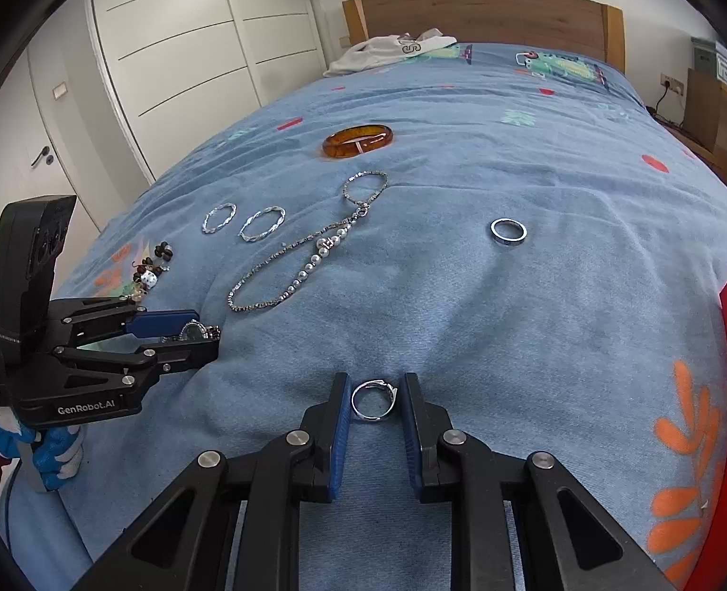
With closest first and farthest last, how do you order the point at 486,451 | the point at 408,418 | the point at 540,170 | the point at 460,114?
the point at 486,451, the point at 408,418, the point at 540,170, the point at 460,114

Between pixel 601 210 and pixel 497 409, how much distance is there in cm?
16.1

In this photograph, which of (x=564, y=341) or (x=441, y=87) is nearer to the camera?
(x=564, y=341)

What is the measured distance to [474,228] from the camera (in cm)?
15.5

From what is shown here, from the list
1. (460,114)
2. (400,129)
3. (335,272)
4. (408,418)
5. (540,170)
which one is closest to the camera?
(408,418)

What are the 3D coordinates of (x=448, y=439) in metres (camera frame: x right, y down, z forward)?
(0.024, 0.040, 0.073)

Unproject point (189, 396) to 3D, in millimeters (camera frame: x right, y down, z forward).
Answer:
(-95, 54, 132)

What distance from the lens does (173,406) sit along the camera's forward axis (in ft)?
0.429

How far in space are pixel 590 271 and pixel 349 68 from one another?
1347 mm

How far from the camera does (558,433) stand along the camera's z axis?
0.257ft

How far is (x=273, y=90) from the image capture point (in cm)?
126.1

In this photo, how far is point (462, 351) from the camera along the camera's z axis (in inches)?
4.33

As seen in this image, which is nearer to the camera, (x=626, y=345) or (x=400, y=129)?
(x=626, y=345)

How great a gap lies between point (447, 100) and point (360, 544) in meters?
0.515

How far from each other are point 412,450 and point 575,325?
0.089m

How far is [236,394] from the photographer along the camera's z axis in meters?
0.125

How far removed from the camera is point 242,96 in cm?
111.2

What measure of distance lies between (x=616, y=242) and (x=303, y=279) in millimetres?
192

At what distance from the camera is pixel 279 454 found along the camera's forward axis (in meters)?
0.068

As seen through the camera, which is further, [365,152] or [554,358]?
[365,152]

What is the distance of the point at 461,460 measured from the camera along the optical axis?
2.55 inches

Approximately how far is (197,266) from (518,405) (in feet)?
0.763

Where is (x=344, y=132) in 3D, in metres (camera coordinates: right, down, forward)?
(-0.023, -0.190, 0.303)
